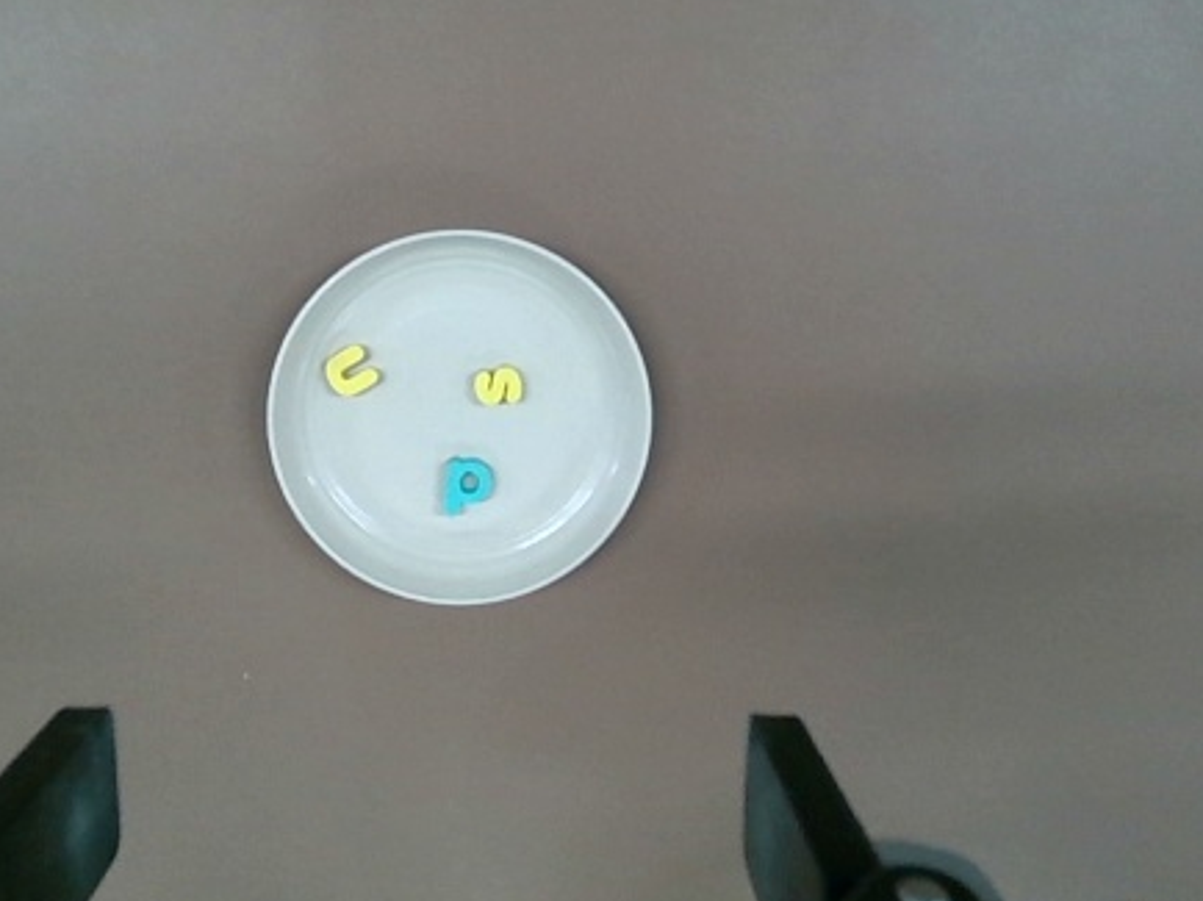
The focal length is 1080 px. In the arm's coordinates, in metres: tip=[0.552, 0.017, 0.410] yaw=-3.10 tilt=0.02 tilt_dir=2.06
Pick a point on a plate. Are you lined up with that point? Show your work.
Plate: at (458, 420)
Where the gripper would land: (477, 361)
Error right in the image ≈ -0.010 m
Error up in the image ≈ -0.032 m
Image right, in the arm's axes = (cos(yaw), sin(yaw)) = (cos(-3.10), sin(-3.10)) = (-0.999, -0.042)
Image up, in the arm's axes = (-sin(yaw), cos(yaw)) = (0.042, -0.999)
Move = error right × image right + error up × image up = -0.010 × (-0.999, -0.042) + (-0.032) × (0.042, -0.999) = (0.009, 0.032) m
Goal = tip + move = (0.552, 0.017) + (0.009, 0.032) = (0.561, 0.049) m
Length of the move = √(0.009² + 0.032²) = 0.033 m
Lined up (within 0.02 m)? 0.033 ≥ 0.02, so no
